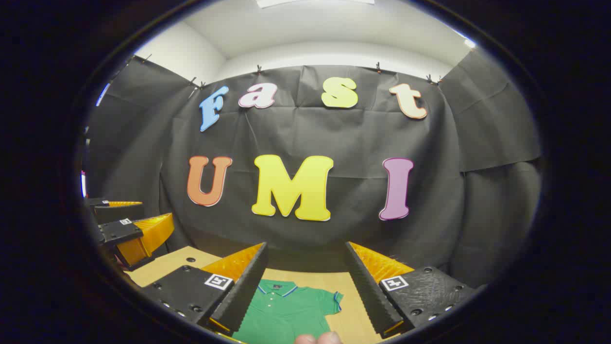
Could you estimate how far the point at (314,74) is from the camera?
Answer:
0.79 m
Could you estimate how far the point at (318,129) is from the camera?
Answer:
0.70 m
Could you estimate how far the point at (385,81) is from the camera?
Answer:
0.73 m
